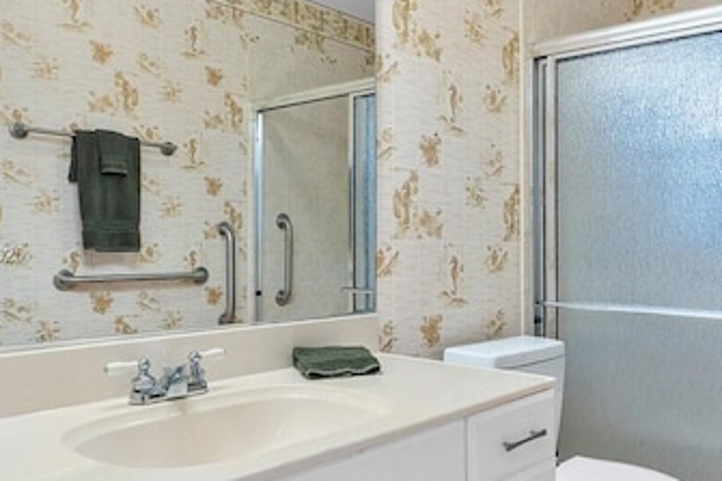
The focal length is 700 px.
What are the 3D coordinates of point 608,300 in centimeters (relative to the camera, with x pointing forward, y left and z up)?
(213, -79, -19)

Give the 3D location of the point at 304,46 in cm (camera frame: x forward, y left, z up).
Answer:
(170, 13, 46)

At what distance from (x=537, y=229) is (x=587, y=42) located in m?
0.62

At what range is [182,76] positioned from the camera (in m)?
1.48

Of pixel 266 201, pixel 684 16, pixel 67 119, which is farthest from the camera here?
pixel 684 16

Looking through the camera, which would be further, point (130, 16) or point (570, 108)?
point (570, 108)

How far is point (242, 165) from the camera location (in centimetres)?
156

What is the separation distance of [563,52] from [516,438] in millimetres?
1397

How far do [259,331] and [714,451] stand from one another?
4.39ft

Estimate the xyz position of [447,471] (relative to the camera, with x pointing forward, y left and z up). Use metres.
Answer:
(1.18, -0.15, -0.40)

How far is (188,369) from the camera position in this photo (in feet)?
4.44

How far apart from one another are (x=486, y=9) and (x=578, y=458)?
4.57 ft

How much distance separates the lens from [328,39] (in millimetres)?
1734

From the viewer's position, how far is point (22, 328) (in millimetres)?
1268

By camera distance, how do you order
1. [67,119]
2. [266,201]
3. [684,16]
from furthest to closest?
[684,16] → [266,201] → [67,119]

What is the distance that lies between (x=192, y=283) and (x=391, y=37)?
82cm

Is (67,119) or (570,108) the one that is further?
(570,108)

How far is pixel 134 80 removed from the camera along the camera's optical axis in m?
1.41

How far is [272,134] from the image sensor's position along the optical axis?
5.36 ft

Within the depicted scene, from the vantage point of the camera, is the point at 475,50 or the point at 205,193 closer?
the point at 205,193

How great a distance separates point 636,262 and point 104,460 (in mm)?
1563

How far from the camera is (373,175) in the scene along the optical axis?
1815 millimetres

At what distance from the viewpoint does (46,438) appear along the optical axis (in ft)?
3.60
